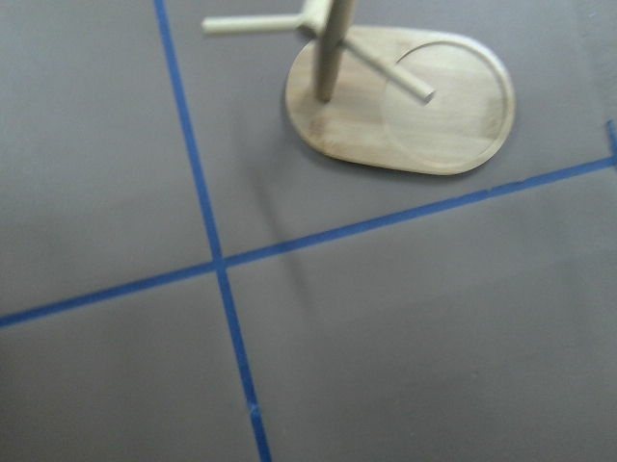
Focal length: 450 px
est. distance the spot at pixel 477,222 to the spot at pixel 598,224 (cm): 11.9
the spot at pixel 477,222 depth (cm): 42.9
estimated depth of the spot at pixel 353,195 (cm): 42.7
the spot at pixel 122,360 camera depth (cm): 40.6
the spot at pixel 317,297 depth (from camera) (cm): 41.7
